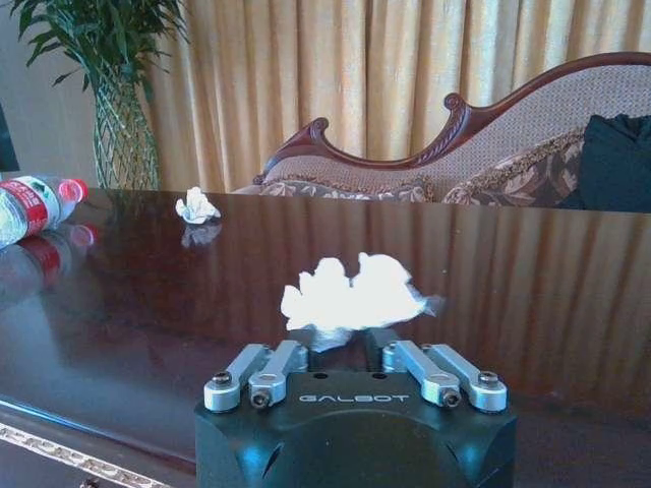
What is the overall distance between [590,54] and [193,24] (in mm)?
2065

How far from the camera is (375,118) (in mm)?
2159

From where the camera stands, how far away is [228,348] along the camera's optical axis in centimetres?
22.7

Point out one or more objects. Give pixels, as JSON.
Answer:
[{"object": "paper", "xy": [350, 294]}]

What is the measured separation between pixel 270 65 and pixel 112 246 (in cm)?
210.2

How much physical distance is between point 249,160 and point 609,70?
182.5 centimetres

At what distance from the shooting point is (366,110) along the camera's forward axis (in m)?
2.12

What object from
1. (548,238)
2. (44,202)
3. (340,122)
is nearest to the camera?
(548,238)

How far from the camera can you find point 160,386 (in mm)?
199

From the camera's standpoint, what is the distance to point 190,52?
2.34 meters

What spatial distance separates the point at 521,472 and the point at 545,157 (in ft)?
4.32

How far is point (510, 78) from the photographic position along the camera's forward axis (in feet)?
6.15

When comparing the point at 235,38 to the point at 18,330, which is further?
the point at 235,38

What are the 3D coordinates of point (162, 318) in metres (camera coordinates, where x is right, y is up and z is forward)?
(-0.106, -0.048, 0.262)

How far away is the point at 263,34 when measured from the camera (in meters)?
2.18

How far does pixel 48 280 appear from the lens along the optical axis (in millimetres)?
331

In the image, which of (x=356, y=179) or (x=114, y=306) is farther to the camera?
(x=356, y=179)

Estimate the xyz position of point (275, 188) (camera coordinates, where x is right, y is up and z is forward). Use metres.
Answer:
(-0.187, 0.230, 1.584)
